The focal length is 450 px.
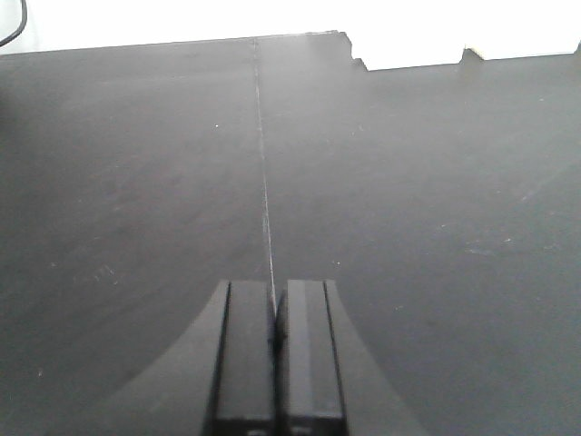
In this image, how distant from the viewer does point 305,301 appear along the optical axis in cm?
10.2

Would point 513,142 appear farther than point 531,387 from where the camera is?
Yes

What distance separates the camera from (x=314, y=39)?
0.777 m

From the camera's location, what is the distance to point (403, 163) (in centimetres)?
41.9

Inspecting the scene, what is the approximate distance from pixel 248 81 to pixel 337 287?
396mm

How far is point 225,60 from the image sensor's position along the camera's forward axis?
695 millimetres

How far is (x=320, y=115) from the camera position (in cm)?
51.3

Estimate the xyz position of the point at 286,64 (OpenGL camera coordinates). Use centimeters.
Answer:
(0.9, 19.7, -66.8)

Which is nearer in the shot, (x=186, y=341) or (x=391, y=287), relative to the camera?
(x=186, y=341)

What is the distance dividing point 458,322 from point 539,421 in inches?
2.51

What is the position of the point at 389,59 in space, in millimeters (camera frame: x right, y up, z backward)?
(148, 187, -610)

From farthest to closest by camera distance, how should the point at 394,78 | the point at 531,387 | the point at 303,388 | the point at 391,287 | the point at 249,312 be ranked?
the point at 394,78 → the point at 391,287 → the point at 531,387 → the point at 249,312 → the point at 303,388

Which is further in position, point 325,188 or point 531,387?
point 325,188

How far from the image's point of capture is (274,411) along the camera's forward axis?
74 mm

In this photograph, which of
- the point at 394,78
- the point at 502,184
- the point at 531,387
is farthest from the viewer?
the point at 394,78

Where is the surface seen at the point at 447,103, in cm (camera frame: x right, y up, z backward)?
(19.2, 10.9, -52.0)

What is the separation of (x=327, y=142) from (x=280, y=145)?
0.156 ft

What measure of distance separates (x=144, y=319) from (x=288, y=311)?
21.1 cm

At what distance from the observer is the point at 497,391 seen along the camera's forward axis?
234mm

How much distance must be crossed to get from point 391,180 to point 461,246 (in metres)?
0.095

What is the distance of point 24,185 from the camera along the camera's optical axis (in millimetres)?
420

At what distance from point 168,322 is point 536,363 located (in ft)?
0.695

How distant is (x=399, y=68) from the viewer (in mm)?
620
